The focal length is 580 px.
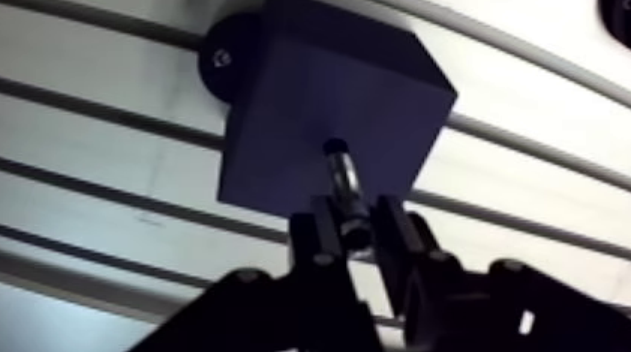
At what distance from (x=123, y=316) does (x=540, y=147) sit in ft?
0.906

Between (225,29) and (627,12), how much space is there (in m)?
0.208

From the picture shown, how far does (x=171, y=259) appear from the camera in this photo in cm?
33.6

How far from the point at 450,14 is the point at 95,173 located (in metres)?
0.206

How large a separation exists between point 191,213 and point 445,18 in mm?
176

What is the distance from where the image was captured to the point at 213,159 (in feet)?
0.986

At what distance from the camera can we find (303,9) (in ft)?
0.772

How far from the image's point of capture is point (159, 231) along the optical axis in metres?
0.324

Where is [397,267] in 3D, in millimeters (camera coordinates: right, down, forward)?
(22, 24, 151)

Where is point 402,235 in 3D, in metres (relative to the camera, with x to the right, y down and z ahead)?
(0.023, 0.016, 0.154)

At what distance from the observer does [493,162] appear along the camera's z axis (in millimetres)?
316

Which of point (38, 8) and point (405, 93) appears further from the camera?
point (38, 8)

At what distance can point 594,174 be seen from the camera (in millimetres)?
334

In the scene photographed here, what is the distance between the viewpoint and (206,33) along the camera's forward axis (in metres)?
0.262

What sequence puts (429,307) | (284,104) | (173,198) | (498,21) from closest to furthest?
(429,307) → (284,104) → (498,21) → (173,198)

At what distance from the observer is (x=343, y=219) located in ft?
0.571

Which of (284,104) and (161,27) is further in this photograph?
(161,27)
